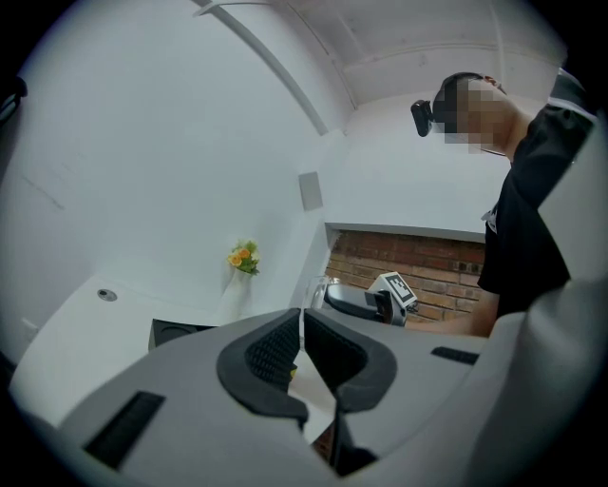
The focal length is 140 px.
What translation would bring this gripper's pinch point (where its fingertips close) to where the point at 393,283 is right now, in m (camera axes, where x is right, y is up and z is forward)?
(0.140, -0.014, 0.097)

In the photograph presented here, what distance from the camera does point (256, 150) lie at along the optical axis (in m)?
0.585

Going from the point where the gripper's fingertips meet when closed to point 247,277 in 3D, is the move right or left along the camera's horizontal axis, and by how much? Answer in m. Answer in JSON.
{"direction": "left", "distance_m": 0.216}

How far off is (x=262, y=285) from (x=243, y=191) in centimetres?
45.1

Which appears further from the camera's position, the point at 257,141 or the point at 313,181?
the point at 313,181

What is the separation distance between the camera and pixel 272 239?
2.307ft

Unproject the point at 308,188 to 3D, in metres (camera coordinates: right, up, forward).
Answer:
(0.030, 0.303, 0.780)

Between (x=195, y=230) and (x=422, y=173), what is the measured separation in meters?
1.071

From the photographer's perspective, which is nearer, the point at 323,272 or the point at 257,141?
the point at 257,141

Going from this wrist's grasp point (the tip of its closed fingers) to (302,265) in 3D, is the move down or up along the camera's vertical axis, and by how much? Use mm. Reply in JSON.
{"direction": "down", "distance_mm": 62}

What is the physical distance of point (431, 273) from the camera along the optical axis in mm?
513

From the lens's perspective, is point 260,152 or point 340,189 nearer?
point 260,152

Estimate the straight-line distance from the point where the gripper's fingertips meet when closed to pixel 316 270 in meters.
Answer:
0.681

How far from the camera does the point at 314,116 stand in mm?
786

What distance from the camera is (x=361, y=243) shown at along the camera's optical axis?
766mm

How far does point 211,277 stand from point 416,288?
2.858ft

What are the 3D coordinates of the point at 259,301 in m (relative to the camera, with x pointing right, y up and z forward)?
(-0.215, -0.292, 0.672)

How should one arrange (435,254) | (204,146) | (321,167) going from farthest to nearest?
(321,167)
(435,254)
(204,146)

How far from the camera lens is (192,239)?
44.3cm

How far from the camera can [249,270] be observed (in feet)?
1.665

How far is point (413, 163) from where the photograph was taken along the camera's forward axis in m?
0.626

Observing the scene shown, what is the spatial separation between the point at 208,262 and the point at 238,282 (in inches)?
5.70

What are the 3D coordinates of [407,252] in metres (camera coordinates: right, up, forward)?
(0.506, -0.049, 0.609)

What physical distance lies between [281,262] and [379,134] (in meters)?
1.138

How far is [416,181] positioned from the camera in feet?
1.926

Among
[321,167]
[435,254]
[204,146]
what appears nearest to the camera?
[204,146]

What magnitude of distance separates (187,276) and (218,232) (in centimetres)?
20.4
